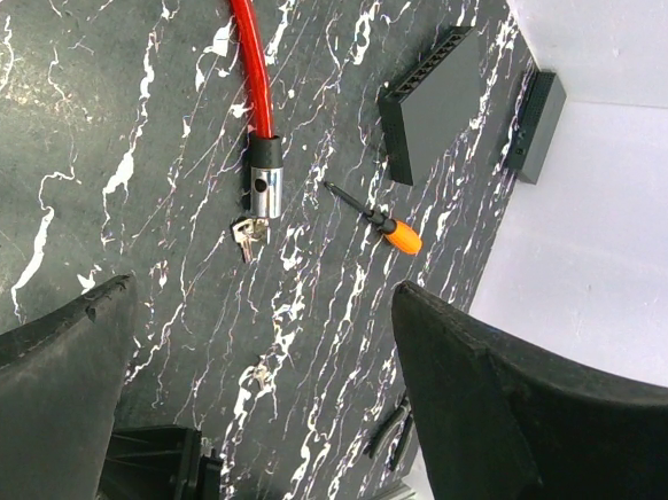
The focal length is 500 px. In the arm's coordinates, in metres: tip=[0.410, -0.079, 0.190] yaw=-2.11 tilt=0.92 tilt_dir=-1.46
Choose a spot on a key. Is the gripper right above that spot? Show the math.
Key: pixel (247, 235)
Spot straight below the gripper: (25, 179)
Gap right in the image ≈ 0.156 m
Gap up in the image ≈ -0.078 m
Image right, in the arm's axes = (cos(yaw), sin(yaw)) = (cos(-2.11), sin(-2.11)) = (-0.513, -0.858)
Image up, in the arm's axes = (-sin(yaw), cos(yaw)) = (0.858, -0.513)
Move = gap right · image right + gap up · image up = 0.156 · (-0.513, -0.858) + (-0.078) · (0.858, -0.513) = (-0.147, -0.094) m
Target = tip + move = (0.410, -0.079) + (-0.147, -0.094) = (0.263, -0.173) m
Distance to move = √((-0.147)² + (-0.094)²) = 0.174 m
Lined up (within 0.02 m)? 0.174 ≥ 0.02, so no
